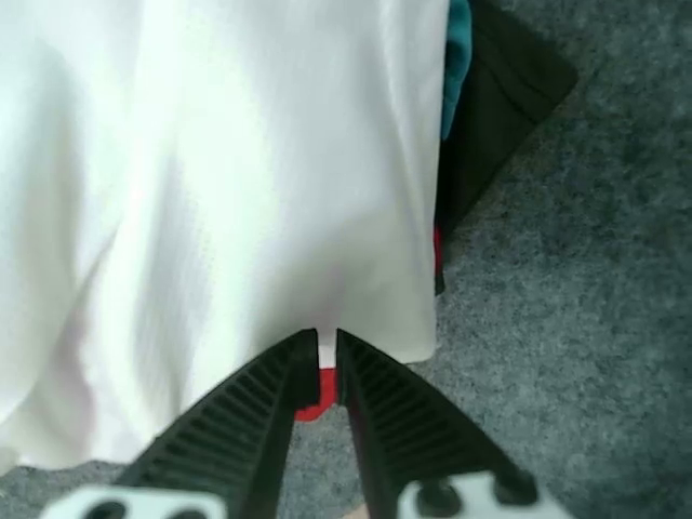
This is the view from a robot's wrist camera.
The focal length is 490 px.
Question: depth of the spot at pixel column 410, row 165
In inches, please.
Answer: ~4.2in

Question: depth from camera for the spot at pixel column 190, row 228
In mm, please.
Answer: ~93mm

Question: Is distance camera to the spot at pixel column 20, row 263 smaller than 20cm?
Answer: Yep

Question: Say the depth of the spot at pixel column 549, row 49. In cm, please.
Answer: ~14.5cm

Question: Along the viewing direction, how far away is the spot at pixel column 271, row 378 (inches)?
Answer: ~4.1in

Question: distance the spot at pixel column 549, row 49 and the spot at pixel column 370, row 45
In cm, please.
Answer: ~8.1cm

